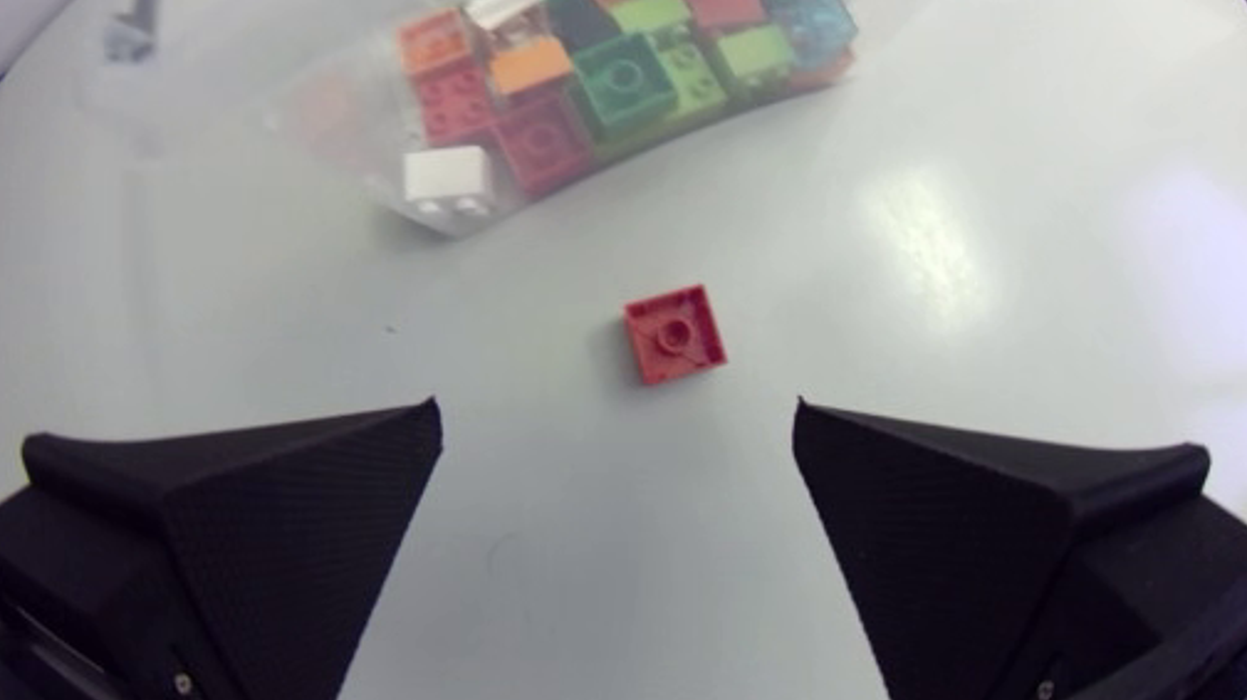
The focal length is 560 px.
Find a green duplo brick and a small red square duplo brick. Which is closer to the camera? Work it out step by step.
Green duplo brick: at (629, 92), depth ≈ 17.6 cm
Small red square duplo brick: at (674, 335), depth ≈ 21.6 cm
Compare the depths: 17.6 < 21.6
Closer to the camera: green duplo brick
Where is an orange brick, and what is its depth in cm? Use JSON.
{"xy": [535, 63], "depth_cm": 13.3}
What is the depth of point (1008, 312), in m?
0.227
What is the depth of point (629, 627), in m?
0.202
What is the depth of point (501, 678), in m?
0.196
